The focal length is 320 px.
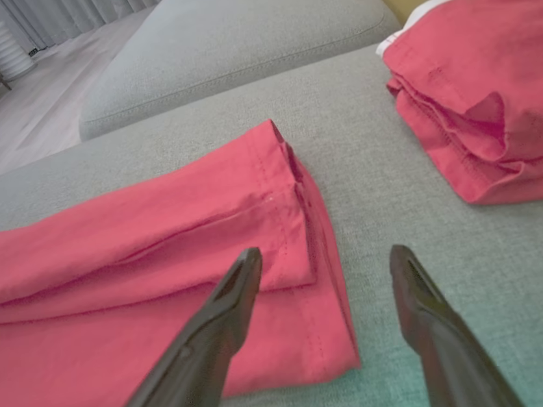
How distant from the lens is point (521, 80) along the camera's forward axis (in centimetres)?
14.4

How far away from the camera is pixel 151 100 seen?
522mm

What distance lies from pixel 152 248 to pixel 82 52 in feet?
10.366

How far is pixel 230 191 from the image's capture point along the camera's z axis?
0.168 metres

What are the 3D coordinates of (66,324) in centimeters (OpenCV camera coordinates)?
(-10.2, 6.1, 16.9)

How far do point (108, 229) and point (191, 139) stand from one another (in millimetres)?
113

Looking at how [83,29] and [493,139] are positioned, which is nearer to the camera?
[493,139]

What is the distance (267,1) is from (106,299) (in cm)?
58.0

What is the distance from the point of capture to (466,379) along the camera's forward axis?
5.6 cm

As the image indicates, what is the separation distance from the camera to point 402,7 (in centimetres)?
52.8

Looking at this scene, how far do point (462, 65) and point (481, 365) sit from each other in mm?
165

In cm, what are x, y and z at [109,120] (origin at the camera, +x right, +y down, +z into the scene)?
(-24.6, -12.6, 54.1)

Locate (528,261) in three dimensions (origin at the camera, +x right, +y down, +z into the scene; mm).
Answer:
(106, 23, 116)

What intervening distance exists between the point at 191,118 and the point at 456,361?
297mm

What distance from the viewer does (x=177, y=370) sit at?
6.6 centimetres

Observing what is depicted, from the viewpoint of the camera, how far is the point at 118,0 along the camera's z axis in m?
3.231

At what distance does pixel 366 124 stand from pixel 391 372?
156 millimetres

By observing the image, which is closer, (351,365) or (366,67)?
(351,365)

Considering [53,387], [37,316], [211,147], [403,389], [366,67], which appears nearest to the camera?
[403,389]

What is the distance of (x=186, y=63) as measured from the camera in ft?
1.723

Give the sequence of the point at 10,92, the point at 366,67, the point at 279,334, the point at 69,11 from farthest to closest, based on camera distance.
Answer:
the point at 69,11 > the point at 10,92 > the point at 366,67 > the point at 279,334

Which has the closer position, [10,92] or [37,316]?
[37,316]

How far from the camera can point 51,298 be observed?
17.4 cm
